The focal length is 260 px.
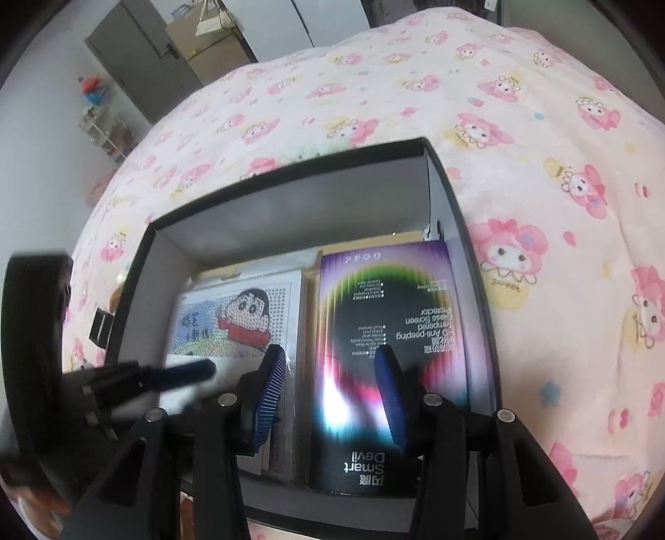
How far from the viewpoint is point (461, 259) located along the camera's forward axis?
0.133 m

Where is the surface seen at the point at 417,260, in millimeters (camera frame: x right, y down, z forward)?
(66, -17, 183)

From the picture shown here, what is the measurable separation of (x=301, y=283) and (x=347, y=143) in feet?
0.746

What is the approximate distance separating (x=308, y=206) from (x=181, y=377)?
0.575 ft

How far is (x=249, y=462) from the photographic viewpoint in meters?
0.154

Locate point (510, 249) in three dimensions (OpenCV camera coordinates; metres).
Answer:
(0.161, -0.030, 0.186)

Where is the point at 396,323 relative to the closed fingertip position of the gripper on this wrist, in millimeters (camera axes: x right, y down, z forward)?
(44, -9, 39)

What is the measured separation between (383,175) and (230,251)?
7.43 inches

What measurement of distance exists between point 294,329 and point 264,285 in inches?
2.06

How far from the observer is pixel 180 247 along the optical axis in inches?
10.62

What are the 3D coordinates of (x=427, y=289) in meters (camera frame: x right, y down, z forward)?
(0.068, 0.005, 0.171)

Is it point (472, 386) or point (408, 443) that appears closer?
point (408, 443)

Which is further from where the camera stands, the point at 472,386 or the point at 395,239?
the point at 395,239

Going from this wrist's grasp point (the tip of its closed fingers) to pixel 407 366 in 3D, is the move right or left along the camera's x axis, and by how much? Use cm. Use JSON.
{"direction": "right", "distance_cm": 4.9}

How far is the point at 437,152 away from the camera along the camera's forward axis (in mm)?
262

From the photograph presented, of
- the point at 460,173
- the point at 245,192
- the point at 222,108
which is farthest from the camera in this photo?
the point at 222,108

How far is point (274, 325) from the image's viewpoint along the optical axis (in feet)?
0.651

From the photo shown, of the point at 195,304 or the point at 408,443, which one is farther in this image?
the point at 195,304

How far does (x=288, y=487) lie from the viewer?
15.1cm

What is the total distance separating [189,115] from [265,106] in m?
0.463

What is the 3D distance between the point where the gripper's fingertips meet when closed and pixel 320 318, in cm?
6.1

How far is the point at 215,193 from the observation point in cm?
20.8

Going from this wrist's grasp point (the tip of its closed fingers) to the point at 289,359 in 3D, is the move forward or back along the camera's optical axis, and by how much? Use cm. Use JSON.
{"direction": "forward", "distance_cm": 5.2}

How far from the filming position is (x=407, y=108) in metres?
0.320

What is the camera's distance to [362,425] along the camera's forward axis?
0.475 feet

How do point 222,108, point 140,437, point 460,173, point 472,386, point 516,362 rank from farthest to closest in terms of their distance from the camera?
point 222,108 > point 460,173 > point 516,362 > point 472,386 > point 140,437

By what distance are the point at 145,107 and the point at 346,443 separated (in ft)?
9.990
